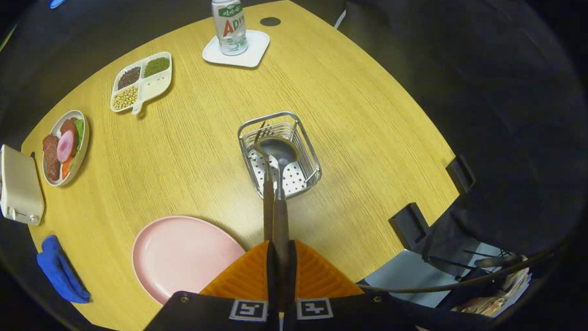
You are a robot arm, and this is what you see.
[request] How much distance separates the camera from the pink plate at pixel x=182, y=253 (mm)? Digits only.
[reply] 252
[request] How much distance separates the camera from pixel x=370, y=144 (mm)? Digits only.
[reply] 356
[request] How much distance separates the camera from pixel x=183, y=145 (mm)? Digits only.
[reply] 316
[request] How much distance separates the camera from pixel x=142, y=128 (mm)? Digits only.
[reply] 312
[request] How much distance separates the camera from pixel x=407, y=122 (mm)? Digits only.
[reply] 383
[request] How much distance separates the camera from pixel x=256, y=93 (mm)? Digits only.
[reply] 367
